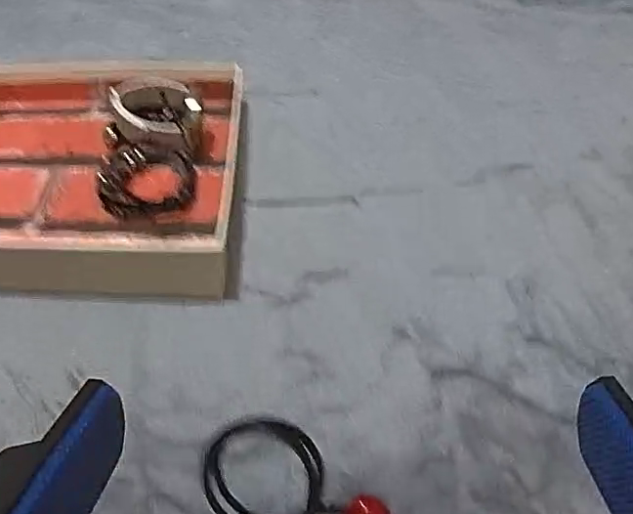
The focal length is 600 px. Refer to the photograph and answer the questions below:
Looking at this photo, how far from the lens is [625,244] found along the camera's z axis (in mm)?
345

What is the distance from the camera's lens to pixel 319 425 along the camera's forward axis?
0.819ft

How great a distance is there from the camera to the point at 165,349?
10.82 inches

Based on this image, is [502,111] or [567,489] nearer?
[567,489]

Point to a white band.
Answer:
[148, 109]

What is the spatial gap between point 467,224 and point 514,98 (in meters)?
0.215

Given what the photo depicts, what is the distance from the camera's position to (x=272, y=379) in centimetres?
26.7

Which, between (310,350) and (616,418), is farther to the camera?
(310,350)

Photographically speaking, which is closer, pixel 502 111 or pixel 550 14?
pixel 502 111

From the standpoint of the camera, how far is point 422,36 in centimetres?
65.2

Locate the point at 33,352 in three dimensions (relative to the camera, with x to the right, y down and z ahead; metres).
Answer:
(-0.134, 0.046, 0.262)

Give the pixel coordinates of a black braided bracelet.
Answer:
(146, 184)

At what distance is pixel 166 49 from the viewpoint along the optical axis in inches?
22.53

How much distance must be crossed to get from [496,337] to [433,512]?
10.3 cm

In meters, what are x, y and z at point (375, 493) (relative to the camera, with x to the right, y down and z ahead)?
(0.022, 0.094, 0.225)

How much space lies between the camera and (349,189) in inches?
15.58

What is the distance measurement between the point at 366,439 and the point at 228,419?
59mm

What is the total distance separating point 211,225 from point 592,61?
0.436m

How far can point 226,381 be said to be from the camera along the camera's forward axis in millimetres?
264
